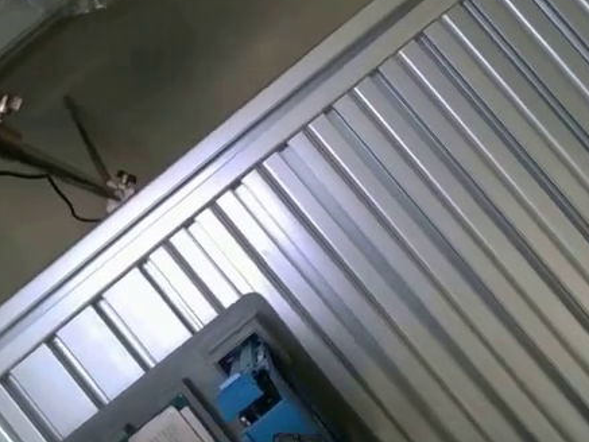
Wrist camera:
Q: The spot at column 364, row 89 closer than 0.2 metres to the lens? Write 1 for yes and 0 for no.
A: 0
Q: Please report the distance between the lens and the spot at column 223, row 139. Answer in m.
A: 0.354
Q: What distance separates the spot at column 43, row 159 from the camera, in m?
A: 0.531
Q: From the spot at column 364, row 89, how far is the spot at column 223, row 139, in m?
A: 0.101
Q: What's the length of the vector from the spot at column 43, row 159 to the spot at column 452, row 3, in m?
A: 0.406
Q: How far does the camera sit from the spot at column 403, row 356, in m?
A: 0.347
